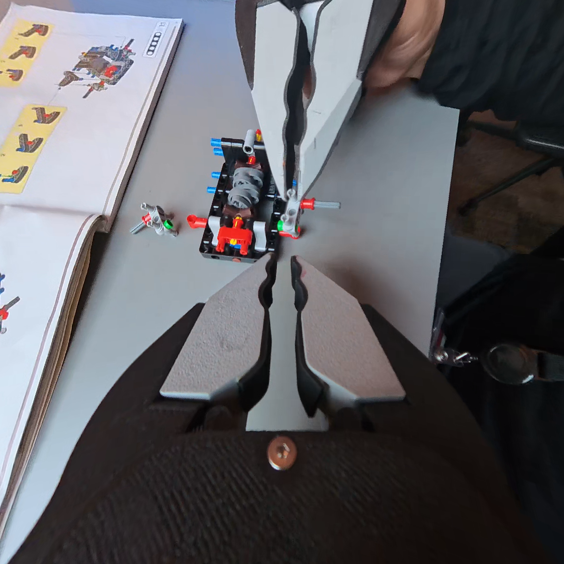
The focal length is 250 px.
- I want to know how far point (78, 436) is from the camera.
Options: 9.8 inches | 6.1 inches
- 6.1 inches
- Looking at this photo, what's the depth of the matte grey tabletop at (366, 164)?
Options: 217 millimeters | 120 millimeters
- 217 millimeters
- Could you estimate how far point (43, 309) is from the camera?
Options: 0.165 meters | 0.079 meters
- 0.165 meters
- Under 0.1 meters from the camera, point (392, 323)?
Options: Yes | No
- No
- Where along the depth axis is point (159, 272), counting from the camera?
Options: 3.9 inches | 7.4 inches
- 7.4 inches
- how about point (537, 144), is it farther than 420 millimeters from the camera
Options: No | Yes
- No
